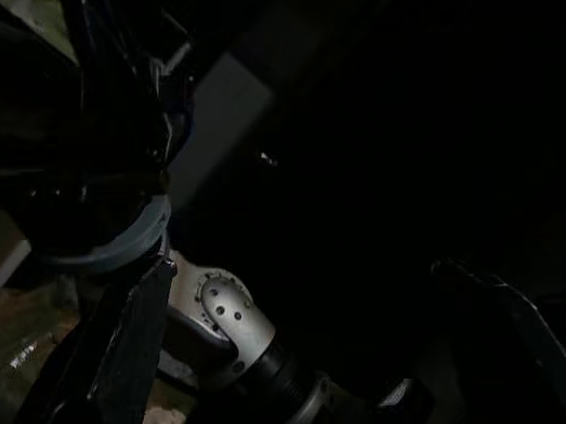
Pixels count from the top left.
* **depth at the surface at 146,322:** 9.2 centimetres.
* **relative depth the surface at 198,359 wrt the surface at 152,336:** 15.2 centimetres.
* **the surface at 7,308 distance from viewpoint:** 77.5 centimetres.
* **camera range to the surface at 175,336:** 23.9 centimetres.
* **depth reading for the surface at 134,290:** 8.6 centimetres.
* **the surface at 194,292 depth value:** 23.8 centimetres.
